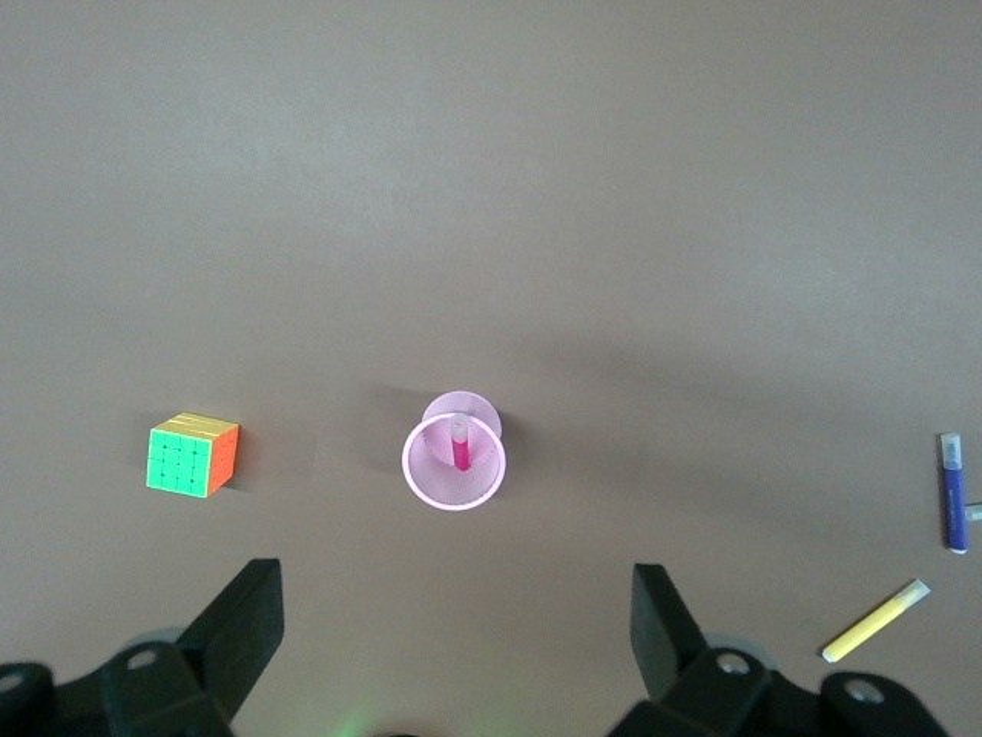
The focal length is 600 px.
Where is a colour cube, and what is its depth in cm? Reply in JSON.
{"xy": [192, 449], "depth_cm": 56.3}
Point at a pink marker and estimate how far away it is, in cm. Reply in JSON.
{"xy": [458, 423], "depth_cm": 55.7}
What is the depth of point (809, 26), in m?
0.535
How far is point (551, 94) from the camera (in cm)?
55.0
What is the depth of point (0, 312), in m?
0.598
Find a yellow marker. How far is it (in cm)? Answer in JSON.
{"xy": [915, 590], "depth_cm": 63.9}
